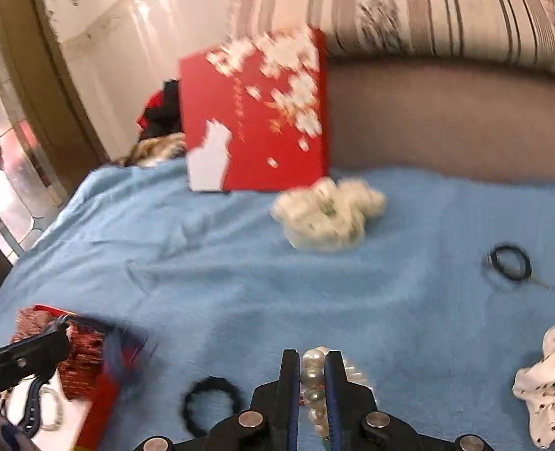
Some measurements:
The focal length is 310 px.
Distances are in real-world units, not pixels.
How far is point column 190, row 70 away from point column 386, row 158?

Approx. 33.4cm.

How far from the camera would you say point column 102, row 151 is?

Approx. 109.1cm.

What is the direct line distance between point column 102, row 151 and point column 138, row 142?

Approx. 53.5cm.

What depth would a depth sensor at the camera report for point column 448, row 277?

Approx. 24.1cm.

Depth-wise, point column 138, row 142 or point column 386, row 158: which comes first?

Point column 386, row 158.

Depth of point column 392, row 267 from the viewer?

Approx. 26.9cm.

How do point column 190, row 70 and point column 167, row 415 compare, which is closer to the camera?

Point column 167, row 415.

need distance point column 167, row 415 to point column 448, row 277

Approx. 27.4cm.

